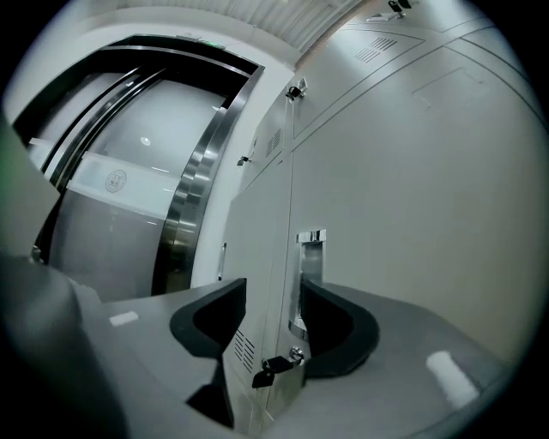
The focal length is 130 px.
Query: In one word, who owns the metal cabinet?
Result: Unknown
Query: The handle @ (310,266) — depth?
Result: around 11.8 cm
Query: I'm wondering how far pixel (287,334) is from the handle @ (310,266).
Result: around 8.1 cm
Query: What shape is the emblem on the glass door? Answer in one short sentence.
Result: The emblem is round.
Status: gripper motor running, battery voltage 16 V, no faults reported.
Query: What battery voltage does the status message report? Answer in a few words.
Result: 16 V
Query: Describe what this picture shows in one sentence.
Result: A wide-angle view shows two dark gripper fingers in front of a pale metal cabinet with keys in its locks, with a metal-framed glass door to the left.
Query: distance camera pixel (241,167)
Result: around 54.2 cm
